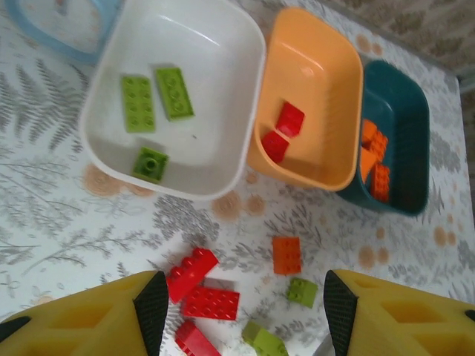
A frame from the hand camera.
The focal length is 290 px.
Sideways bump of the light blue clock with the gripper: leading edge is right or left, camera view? left
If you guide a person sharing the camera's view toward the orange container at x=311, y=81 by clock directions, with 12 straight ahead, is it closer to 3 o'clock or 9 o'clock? 3 o'clock
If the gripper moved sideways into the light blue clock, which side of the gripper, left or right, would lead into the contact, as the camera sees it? left
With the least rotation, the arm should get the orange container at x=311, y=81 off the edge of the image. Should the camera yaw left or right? left
